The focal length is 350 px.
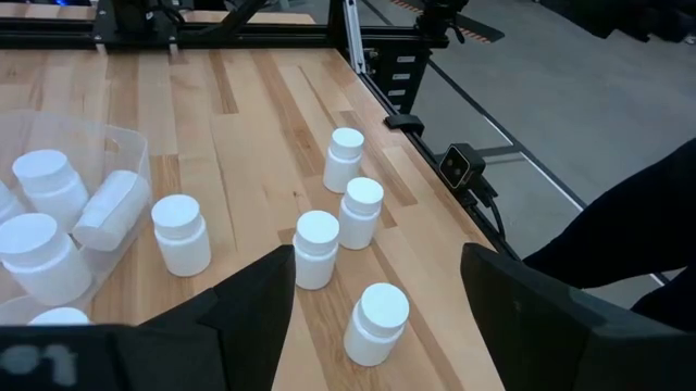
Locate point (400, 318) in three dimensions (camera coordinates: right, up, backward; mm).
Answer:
(35, -84, -248)

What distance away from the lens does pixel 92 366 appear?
0.118ft

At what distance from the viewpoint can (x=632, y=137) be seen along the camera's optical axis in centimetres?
258.4

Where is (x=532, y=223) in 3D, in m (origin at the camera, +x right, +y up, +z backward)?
(0.908, -0.121, -1.751)

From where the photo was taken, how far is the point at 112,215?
0.30 meters

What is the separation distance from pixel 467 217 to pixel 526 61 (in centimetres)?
354.2

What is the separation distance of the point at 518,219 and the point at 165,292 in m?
1.76

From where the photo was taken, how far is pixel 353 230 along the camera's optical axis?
35.0cm

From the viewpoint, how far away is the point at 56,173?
28.3cm

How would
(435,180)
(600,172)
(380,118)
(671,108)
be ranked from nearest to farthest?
(435,180)
(380,118)
(600,172)
(671,108)

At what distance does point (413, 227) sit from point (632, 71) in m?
4.55

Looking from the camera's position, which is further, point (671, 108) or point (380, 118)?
point (671, 108)

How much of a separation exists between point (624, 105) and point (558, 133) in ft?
3.57

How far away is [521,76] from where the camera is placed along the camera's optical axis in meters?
3.05

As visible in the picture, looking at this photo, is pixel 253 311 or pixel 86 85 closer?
pixel 253 311

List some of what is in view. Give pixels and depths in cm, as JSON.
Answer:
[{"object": "loose bottles", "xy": [317, 249], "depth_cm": 28.9}]

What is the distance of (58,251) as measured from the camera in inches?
9.89

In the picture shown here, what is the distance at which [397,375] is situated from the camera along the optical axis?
0.943 ft
